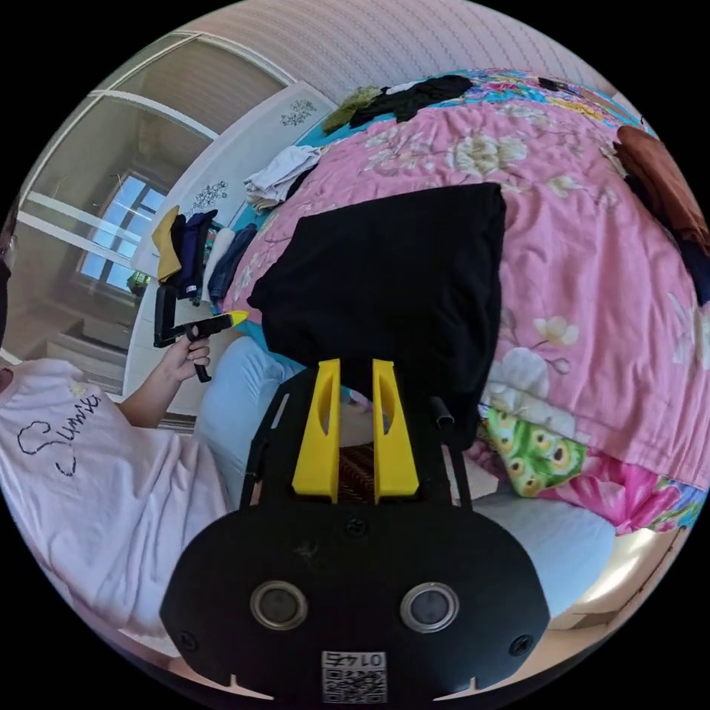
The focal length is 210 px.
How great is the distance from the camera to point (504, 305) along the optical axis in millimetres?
190

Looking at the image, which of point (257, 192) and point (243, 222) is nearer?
point (257, 192)

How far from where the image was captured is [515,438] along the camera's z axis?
0.176m

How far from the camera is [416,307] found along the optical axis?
252mm

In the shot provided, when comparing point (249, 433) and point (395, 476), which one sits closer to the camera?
point (395, 476)

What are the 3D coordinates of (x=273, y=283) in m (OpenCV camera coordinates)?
(-0.195, -0.172, 0.468)

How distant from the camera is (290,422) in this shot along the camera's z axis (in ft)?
0.260

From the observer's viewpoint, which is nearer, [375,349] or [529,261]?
[529,261]

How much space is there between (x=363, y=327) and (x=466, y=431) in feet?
0.644

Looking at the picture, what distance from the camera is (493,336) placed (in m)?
0.190

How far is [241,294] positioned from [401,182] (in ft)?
1.951

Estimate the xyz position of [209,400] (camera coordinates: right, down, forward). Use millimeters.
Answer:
(-367, 112, 447)

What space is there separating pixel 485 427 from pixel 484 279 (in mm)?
167

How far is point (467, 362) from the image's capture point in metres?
0.201

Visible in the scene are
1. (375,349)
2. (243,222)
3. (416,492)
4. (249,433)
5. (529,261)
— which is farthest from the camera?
(243,222)

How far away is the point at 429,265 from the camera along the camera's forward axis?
0.254m

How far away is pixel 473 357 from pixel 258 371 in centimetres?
51.9

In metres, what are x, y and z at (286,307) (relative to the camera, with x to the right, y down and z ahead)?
(-0.146, -0.102, 0.429)

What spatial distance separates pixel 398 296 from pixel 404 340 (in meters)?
0.062

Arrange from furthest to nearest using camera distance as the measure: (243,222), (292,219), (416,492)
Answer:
(243,222) → (292,219) → (416,492)

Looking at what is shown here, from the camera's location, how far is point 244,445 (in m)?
0.386

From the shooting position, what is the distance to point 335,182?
1.694ft

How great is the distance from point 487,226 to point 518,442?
0.254 meters
